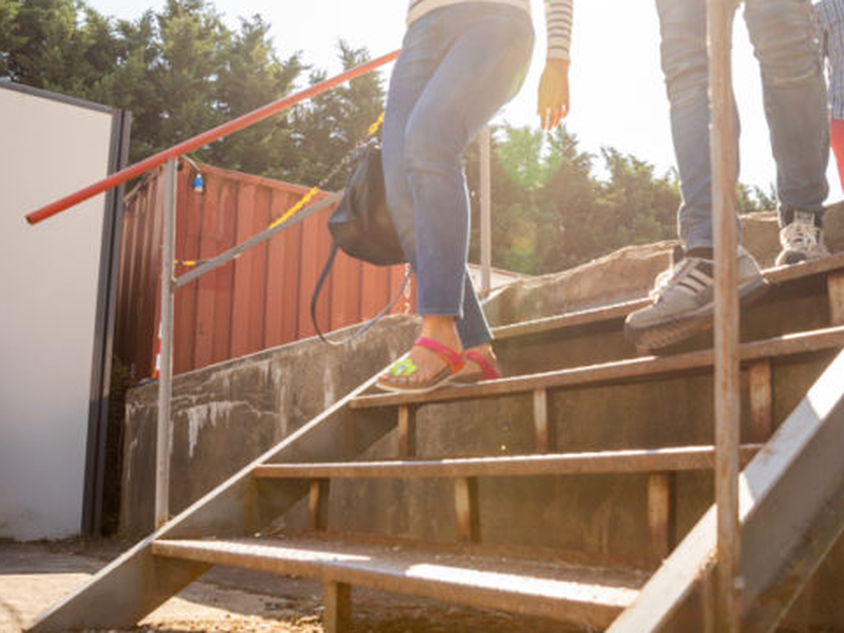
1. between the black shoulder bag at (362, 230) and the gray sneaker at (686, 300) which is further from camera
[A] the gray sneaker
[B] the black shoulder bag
B
